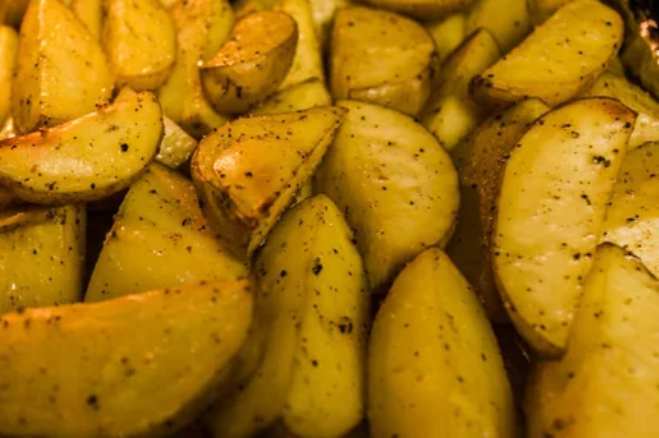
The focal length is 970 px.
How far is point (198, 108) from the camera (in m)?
0.303
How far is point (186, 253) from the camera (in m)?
0.251
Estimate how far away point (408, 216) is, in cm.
26.1
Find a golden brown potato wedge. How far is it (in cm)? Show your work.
Location: (556, 213)
Endpoints: (525, 338), (586, 101)
Apparent size = √((586 - 525)² + (338 - 101)²) = 245 px
Physical size ≈ 6.3 cm
Depth = focal length · physical size / apparent size = 970 · 6.3 / 245 = 24.9 cm
